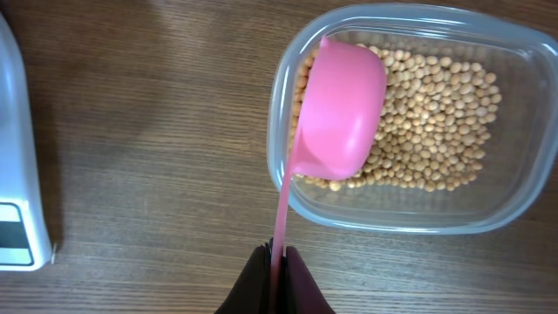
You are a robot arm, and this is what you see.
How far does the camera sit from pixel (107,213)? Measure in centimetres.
22.2 cm.

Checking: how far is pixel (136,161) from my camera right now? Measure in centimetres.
21.4 cm.

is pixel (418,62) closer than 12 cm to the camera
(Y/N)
N.

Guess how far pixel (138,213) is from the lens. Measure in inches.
8.8 in.

